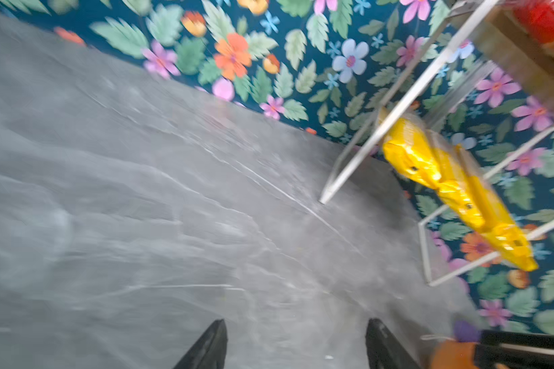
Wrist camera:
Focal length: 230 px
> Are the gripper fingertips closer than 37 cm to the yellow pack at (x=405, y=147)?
yes
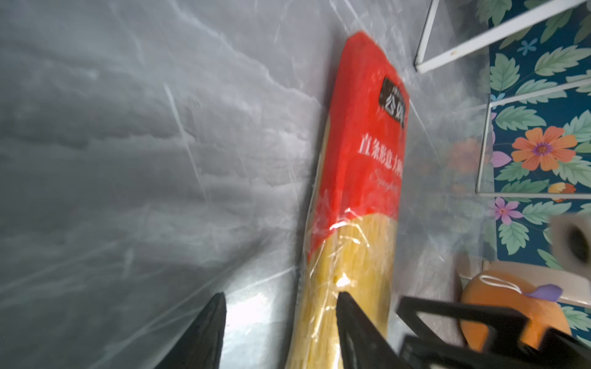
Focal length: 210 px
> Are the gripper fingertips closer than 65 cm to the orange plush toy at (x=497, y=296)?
yes
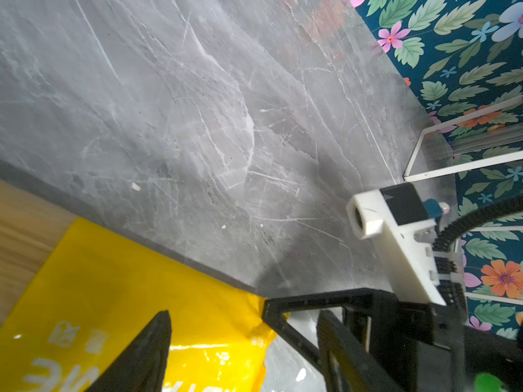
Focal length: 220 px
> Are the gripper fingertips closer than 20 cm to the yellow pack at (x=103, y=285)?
yes
